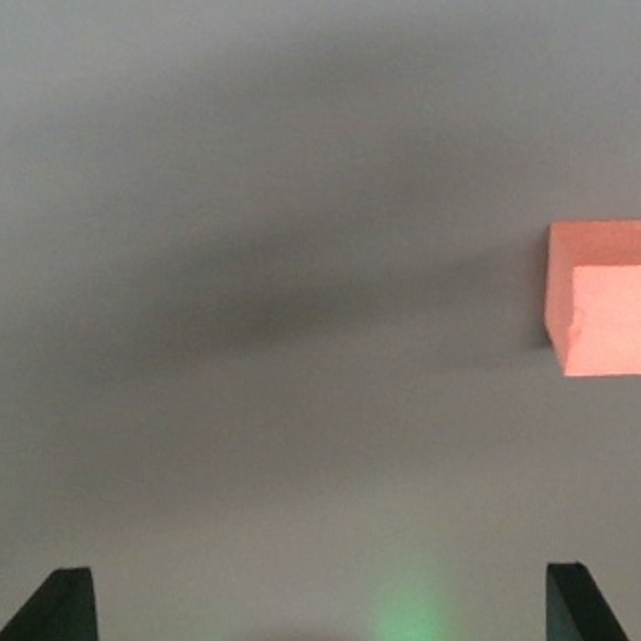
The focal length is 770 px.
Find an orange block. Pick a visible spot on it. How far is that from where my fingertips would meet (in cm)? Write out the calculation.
Where the fingertips would meet: pixel (322, 578), depth: about 16.4 cm
Orange block: pixel (620, 275), depth: about 36.2 cm
Forward = object depth - fingertip depth = 36.2 - 16.4 = 19.8 cm
Right of the fingertips: about 12.8 cm
Down from the fingertips: about -7.1 cm
Distance = sqrt(forward^2 + right^2 + down^2) = sqrt(19.8^2 + 12.8^2 + (-7.1)^2) = 24.6 cm
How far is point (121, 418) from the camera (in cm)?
48.3
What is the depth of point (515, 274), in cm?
43.0
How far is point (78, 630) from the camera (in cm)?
14.1
